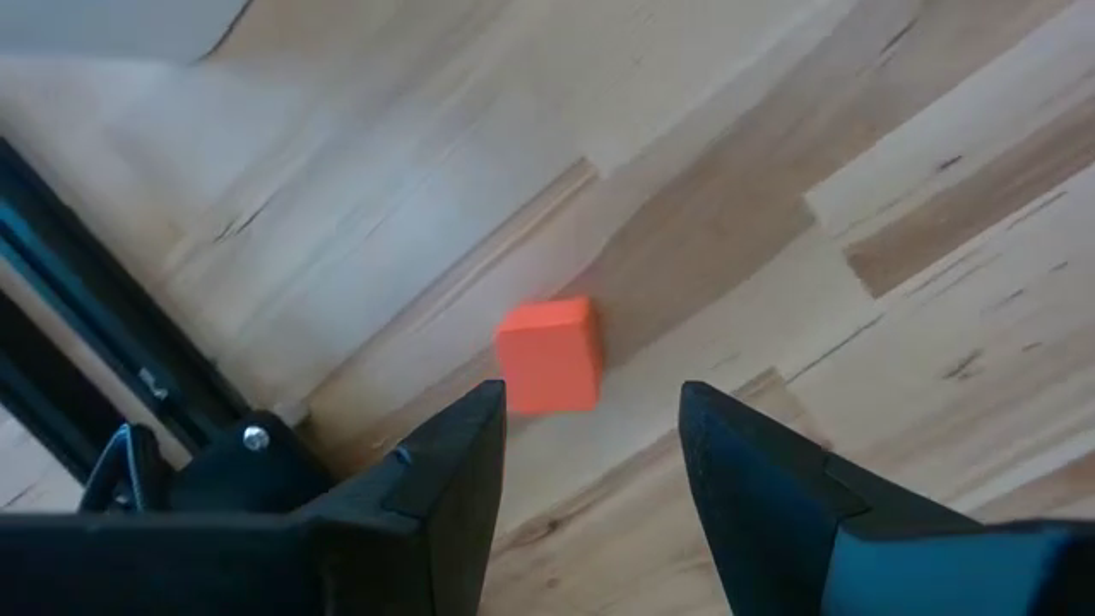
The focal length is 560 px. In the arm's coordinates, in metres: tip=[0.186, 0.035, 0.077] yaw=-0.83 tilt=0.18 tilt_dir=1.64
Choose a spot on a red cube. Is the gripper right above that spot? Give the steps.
Red cube: at (548, 356)
Spot straight below the gripper: (617, 305)
Offset right in the image ≈ -0.021 m
Offset up in the image ≈ -0.011 m
Image right, in the arm's axes = (cos(yaw), sin(yaw)) = (cos(-0.83), sin(-0.83)) = (0.675, -0.738)
Image up, in the arm's axes = (-sin(yaw), cos(yaw)) = (0.738, 0.675)
Move = offset right × image right + offset up × image up = -0.021 × (0.675, -0.738) + (-0.011) × (0.738, 0.675) = (-0.022, 0.008) m
Goal = tip + move = (0.186, 0.035) + (-0.022, 0.008) = (0.164, 0.043) m
Length of the move = √((-0.022)² + 0.008²) = 0.023 m
Lined up (within 0.02 m)? 0.023 ≥ 0.02, so no
